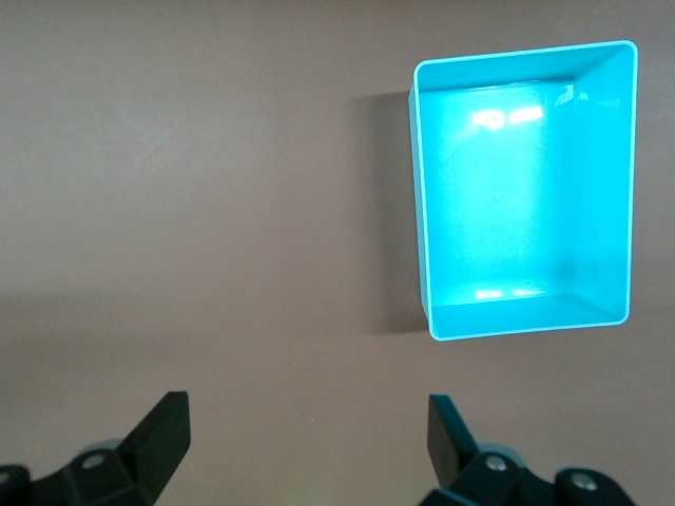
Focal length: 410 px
From the viewpoint of this photo, the spot at (299, 190) is 22.1 in away.
Along the camera's viewing axis, the spot at (295, 27) is 20.7 in out.
By my estimate, the spot at (222, 176) is 22.0 in from the camera.
A straight line from the spot at (258, 122) to the spot at (222, 176) would be 3.5 in long.
